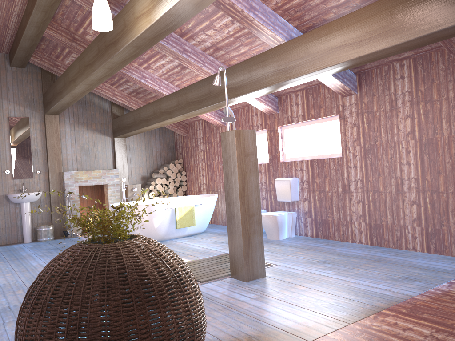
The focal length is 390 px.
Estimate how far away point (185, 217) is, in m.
6.508
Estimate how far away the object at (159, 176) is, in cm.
885.3
